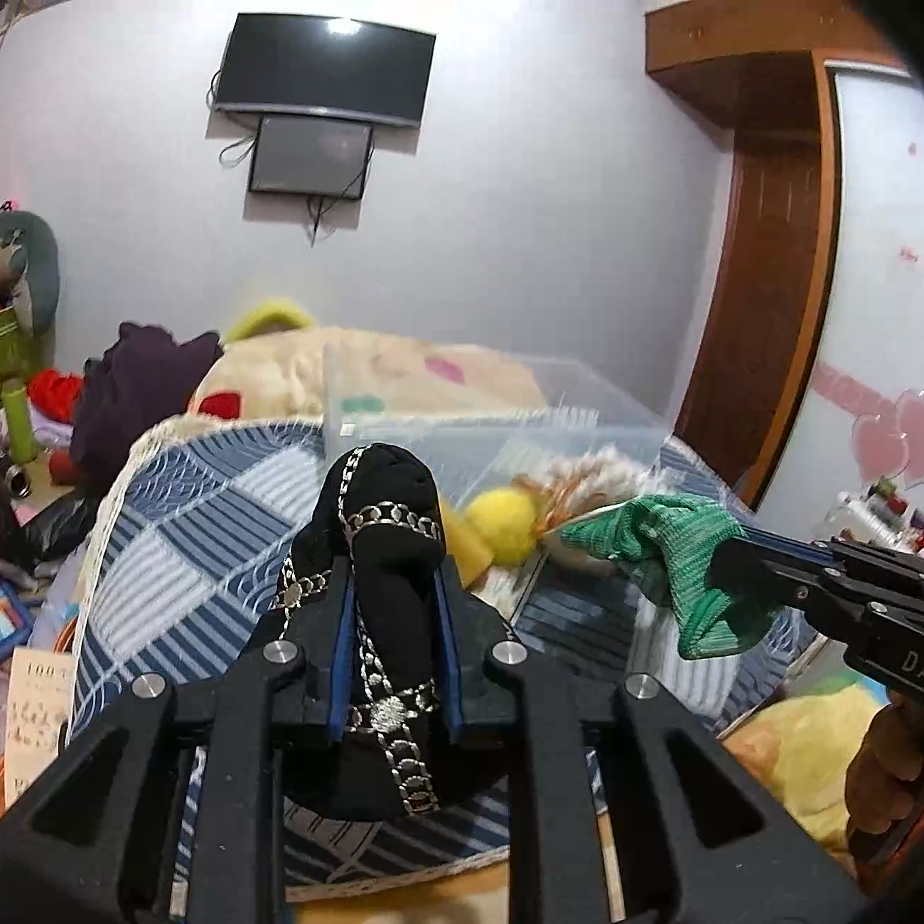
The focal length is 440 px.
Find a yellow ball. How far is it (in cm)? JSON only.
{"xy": [505, 514], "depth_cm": 23.9}
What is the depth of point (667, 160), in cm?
146.6
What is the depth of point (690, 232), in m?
1.68
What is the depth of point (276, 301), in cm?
147.8
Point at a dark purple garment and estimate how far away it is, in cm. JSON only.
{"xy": [146, 379], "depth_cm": 65.6}
